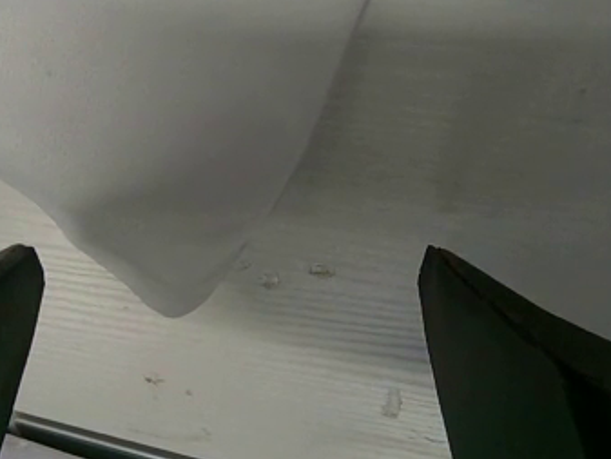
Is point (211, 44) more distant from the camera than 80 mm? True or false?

true

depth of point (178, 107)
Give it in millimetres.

153 mm

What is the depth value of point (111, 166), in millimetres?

170 mm

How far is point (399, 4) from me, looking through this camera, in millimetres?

124 mm

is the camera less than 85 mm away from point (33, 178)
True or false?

false

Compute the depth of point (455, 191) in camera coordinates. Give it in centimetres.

14.8 cm

